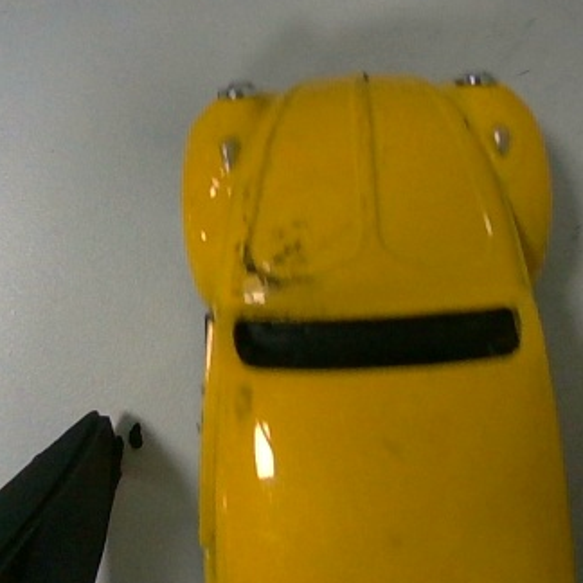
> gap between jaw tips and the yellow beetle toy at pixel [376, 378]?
The gap is 2.5cm.
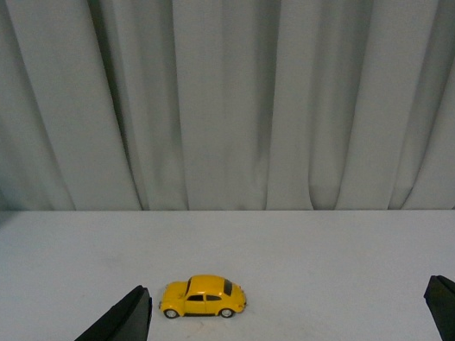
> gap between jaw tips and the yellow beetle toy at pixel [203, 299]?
The gap is 30.8cm.
